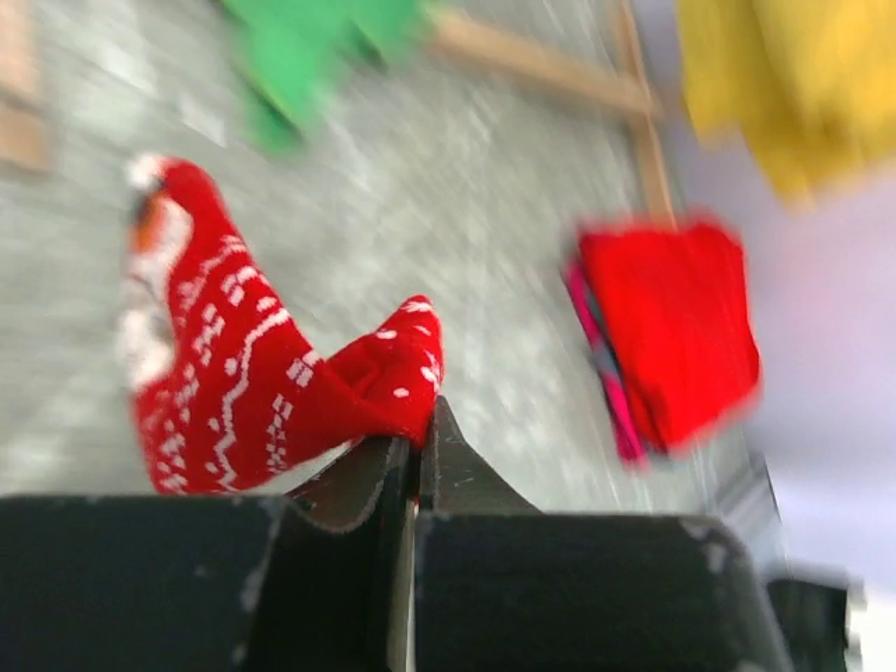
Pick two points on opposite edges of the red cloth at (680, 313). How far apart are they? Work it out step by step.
Actual span ≈ 20.9 cm
Endpoints: (650, 221), (715, 419)
Apparent span = √((715 − 650)² + (419 − 221)²) = 208 px
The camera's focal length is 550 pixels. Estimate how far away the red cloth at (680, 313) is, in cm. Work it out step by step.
Depth = focal length × actual span ÷ apparent span = 550 × 20.9 ÷ 208 = 55.3 cm
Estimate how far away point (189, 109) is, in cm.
30.4
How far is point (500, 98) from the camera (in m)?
0.489
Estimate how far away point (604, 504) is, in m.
0.493
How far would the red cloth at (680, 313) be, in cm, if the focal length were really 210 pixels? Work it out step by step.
Depth = focal length × actual span ÷ apparent span = 210 × 20.9 ÷ 208 = 21.1 cm
